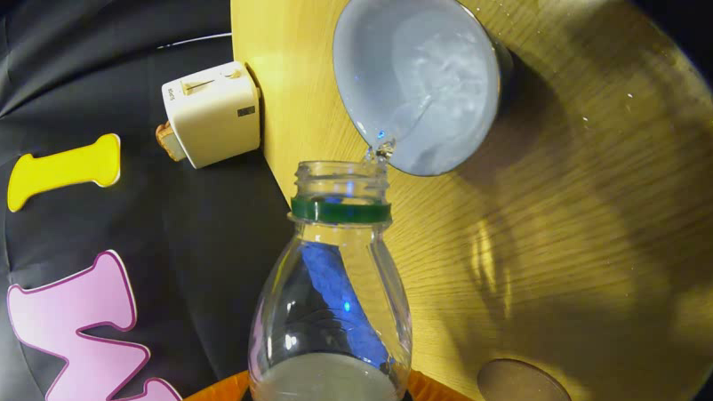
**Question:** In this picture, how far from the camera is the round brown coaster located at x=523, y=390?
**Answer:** I'd say 15.6 cm.

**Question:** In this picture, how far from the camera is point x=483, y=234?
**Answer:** I'd say 17.4 cm.

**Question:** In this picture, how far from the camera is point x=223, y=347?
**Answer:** I'd say 34.5 cm.

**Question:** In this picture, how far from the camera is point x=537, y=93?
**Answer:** I'd say 10.9 cm.

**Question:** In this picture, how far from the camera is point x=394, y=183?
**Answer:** I'd say 24.2 cm.

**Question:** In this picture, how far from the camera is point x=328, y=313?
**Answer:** I'd say 7.9 cm.

